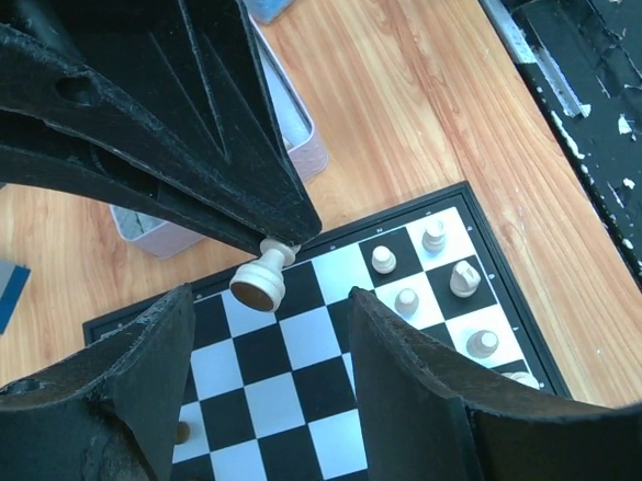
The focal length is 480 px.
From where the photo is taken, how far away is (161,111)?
12.1cm

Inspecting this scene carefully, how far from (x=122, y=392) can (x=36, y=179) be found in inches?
3.07

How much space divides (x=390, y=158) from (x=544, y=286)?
5.67 inches

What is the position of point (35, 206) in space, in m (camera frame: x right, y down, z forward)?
(-0.280, -0.033, 0.440)

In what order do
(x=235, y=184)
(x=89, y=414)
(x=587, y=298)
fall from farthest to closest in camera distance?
(x=587, y=298)
(x=235, y=184)
(x=89, y=414)

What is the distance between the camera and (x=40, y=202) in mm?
439

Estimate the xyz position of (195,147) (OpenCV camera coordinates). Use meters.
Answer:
(-0.034, -0.025, 0.125)

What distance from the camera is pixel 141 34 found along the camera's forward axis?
12.6 cm

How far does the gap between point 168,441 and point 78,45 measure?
0.097 m

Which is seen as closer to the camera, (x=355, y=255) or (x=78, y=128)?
(x=78, y=128)

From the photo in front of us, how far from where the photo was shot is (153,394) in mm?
89

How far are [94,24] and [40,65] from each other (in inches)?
1.13

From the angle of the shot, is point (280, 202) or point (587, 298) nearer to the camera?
point (280, 202)

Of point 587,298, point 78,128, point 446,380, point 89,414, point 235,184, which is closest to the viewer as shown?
point 89,414

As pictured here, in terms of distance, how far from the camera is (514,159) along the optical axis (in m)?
0.361

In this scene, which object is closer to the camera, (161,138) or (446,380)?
(446,380)

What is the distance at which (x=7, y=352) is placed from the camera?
399mm

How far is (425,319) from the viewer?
319 mm

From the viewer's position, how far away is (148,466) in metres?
0.086

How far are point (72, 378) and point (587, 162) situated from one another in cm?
36.6

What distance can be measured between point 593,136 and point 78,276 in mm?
427

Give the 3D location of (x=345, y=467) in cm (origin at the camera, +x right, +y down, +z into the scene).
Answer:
(1.5, 14.4, 30.1)

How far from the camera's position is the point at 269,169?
142mm
